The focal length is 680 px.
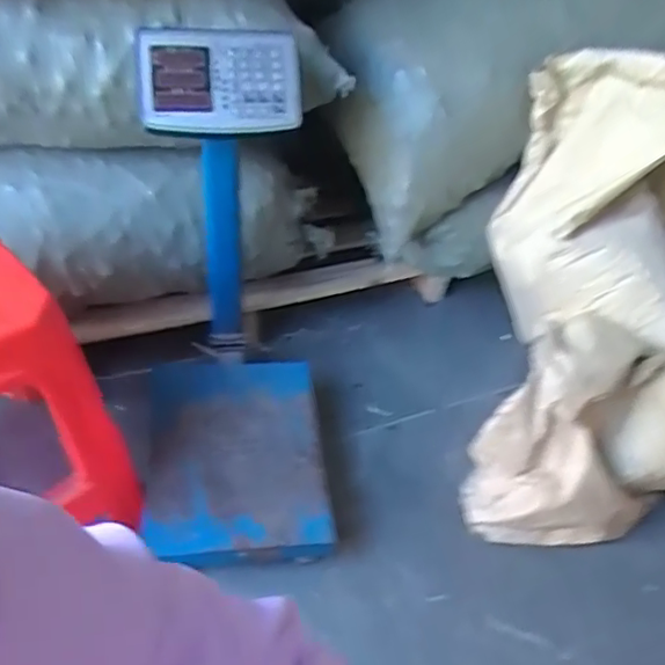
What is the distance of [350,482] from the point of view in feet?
4.463

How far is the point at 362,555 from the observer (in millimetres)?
1223

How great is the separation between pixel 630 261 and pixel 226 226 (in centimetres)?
80.2

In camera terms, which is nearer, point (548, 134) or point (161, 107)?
point (161, 107)

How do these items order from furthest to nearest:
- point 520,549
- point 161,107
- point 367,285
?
point 367,285, point 520,549, point 161,107

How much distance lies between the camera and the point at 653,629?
113.5 cm

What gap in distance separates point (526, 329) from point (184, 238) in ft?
2.429

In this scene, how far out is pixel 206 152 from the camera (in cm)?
117.8

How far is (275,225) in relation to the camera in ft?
4.833

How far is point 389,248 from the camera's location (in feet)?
5.372

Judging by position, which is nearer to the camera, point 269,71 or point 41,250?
point 269,71

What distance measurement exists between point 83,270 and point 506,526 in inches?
36.02

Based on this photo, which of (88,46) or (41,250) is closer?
(88,46)

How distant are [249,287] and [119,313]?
11.52 inches

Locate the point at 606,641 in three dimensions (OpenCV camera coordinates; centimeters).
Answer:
(45.1, 50.8, 111.6)

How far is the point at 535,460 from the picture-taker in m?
1.187

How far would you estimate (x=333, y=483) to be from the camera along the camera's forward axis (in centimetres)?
135.7

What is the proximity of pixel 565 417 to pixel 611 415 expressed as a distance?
0.454 feet

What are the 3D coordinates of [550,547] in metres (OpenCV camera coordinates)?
(0.405, 0.399, 1.259)

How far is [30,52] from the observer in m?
1.069

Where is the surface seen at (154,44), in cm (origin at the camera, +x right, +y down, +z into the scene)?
(-29.3, -47.4, 111.6)

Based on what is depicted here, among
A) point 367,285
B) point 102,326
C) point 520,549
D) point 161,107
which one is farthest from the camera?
point 367,285

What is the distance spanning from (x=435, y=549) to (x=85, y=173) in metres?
0.958
